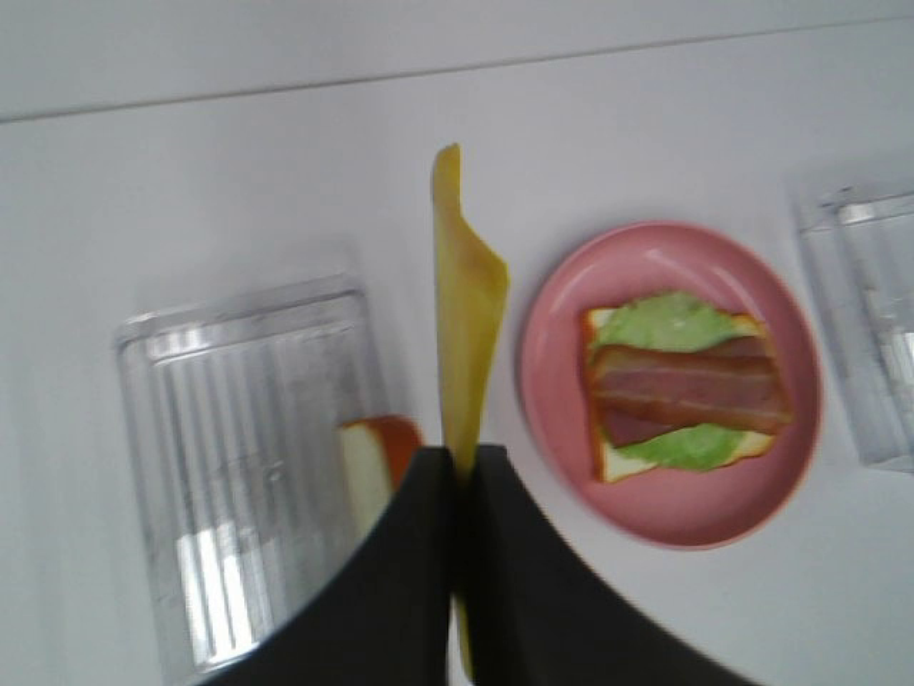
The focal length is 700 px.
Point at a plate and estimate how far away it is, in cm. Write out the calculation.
Pixel: (677, 508)
Endpoints: (559, 267), (788, 497)
Apparent size = √((788 − 559)² + (497 − 267)²) = 325 px
Actual size ≈ 20.6 cm
Depth = focal length × actual size ÷ apparent size = 700 × 20.6 ÷ 325 = 44.4 cm
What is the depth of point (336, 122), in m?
0.472
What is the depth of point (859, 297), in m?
0.528
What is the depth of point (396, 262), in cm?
46.3
